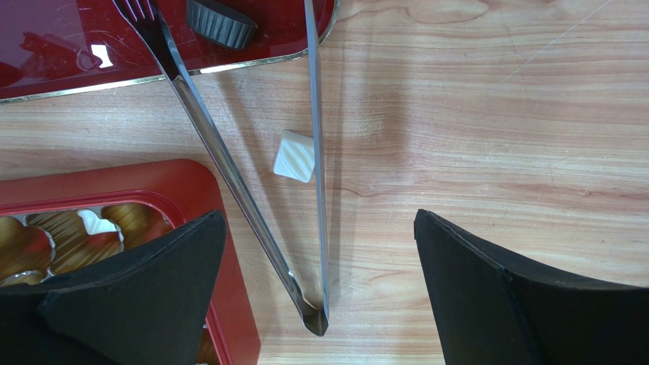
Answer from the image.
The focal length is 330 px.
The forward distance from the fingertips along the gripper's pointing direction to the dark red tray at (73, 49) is 9.6 cm.
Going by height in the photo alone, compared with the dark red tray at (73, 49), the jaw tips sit lower.
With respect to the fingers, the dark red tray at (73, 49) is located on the left.
